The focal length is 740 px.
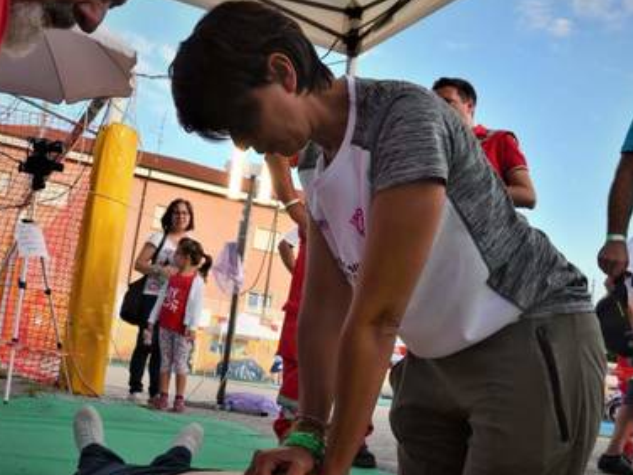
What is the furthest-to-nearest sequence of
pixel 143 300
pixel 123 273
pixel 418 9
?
pixel 123 273 → pixel 143 300 → pixel 418 9

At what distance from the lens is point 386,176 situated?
1292 mm

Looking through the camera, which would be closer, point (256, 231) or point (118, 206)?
point (118, 206)

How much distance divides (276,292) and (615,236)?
2929cm

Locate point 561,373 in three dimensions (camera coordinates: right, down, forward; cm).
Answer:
(49, 27, 148)

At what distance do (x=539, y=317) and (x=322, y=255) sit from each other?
0.49m

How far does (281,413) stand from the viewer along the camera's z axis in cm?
430

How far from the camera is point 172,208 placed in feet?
23.6

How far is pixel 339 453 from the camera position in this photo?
1.28 metres

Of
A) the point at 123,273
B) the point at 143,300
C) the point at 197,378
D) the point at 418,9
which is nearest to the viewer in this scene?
the point at 418,9

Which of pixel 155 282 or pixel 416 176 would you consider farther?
pixel 155 282

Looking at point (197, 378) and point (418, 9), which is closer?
point (418, 9)

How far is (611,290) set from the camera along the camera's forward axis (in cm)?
319

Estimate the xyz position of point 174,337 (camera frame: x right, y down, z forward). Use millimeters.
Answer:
(-1313, 923, 6874)

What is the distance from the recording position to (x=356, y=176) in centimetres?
142

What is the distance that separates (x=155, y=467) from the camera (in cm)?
229

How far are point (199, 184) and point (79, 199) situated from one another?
21351 millimetres

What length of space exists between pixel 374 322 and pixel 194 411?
600 centimetres

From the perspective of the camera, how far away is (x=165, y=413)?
640cm

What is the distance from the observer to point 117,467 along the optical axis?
8.15 feet

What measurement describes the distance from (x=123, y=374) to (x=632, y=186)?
13.4 metres

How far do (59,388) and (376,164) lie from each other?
6608 millimetres

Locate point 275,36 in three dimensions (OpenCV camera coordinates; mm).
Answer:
(-75, -368, 1344)
